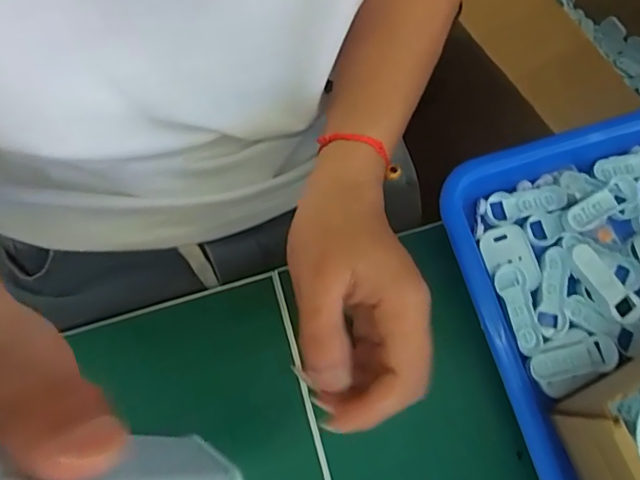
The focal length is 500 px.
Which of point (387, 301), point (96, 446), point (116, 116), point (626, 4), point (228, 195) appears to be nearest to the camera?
point (96, 446)

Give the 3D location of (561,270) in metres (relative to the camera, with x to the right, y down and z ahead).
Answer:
(0.143, 0.018, 0.280)

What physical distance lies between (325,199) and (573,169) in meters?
0.159

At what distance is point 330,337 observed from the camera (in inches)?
8.71

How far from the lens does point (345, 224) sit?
0.761ft

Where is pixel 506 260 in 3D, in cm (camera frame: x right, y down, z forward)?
(11.2, 1.2, 28.5)

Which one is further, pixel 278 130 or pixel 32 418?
pixel 278 130

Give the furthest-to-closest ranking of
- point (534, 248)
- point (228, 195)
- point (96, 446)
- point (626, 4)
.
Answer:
1. point (626, 4)
2. point (228, 195)
3. point (534, 248)
4. point (96, 446)

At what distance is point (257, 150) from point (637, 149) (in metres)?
0.245

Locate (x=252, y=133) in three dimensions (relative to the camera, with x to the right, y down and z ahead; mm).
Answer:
(-39, -65, 298)

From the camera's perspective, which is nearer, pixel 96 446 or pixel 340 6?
pixel 96 446

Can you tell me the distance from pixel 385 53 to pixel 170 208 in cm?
17.6

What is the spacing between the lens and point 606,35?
71.7 cm

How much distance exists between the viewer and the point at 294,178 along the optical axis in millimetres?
349

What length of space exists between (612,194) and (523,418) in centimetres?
14.2

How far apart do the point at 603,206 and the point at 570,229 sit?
0.026 m

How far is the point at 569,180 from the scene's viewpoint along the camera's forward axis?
28.4cm

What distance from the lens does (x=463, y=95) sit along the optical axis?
1.581ft

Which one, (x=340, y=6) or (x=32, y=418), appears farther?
(x=340, y=6)

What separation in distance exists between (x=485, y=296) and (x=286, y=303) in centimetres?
11.0

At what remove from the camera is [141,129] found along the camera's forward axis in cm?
26.8

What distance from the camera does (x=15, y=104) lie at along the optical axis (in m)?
0.234

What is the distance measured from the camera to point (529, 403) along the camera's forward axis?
0.248m
